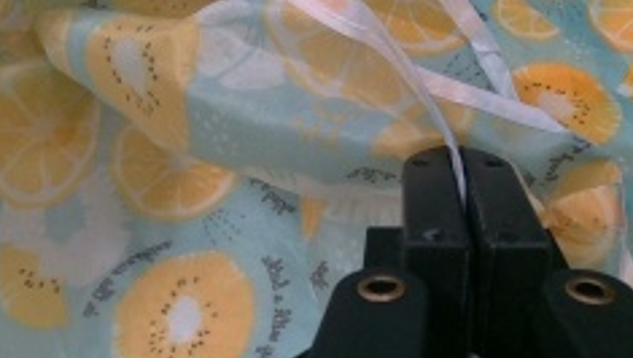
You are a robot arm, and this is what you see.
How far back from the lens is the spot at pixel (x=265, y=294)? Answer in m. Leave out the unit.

0.186

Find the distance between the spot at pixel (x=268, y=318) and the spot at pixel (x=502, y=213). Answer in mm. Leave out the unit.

112

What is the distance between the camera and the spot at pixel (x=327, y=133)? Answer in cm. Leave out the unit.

13.7

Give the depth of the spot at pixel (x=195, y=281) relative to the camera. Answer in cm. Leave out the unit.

19.5

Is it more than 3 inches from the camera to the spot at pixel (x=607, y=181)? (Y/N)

Y

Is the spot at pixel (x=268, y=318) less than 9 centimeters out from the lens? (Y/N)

N

